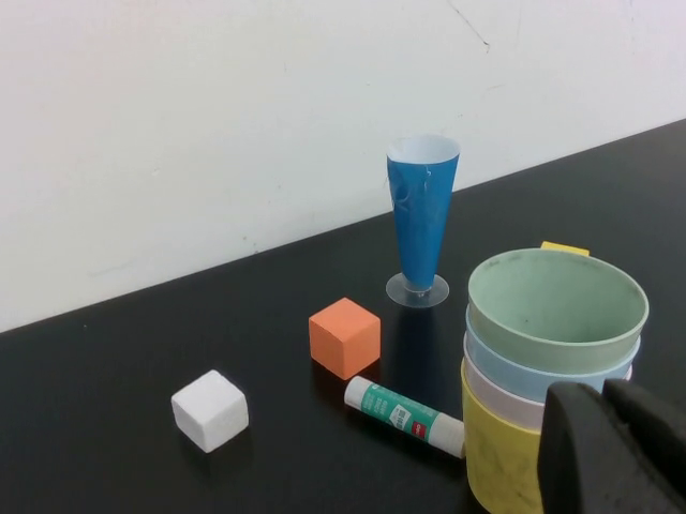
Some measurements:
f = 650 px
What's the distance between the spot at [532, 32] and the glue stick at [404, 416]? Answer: 47.5 cm
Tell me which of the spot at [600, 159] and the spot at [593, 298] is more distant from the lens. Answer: The spot at [600, 159]
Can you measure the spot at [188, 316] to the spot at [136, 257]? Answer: 7.8 cm
